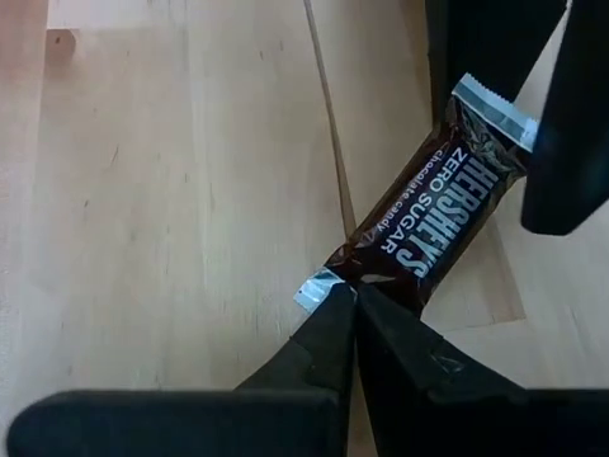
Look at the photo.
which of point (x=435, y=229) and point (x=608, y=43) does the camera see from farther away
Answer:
Point (x=435, y=229)
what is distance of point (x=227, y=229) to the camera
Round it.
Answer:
Approx. 4 inches
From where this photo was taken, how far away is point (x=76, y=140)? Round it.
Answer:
Approx. 4 inches
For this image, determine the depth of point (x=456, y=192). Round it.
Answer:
Approx. 4 inches
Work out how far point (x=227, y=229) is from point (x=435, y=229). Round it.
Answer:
Approx. 2 inches
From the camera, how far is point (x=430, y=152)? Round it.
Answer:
Approx. 4 inches
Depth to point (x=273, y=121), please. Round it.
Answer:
Approx. 5 inches
